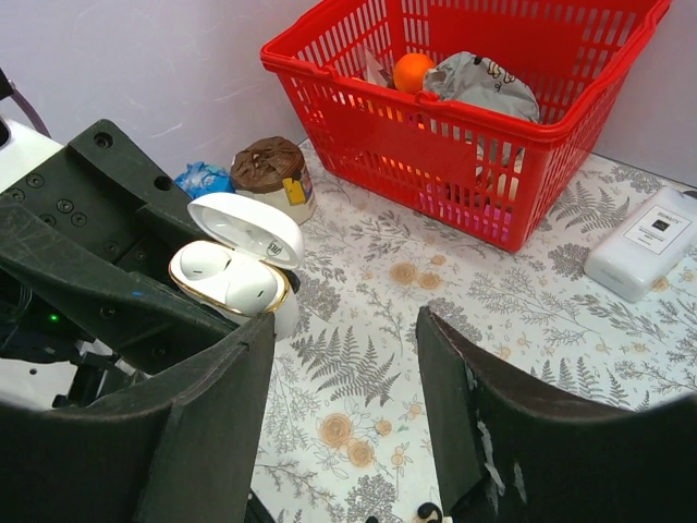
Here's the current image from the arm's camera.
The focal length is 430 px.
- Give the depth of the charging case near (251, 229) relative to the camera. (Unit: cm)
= 15.8
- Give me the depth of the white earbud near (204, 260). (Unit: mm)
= 160
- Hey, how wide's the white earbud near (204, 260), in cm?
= 1.7
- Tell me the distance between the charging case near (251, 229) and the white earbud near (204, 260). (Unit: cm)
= 2.1
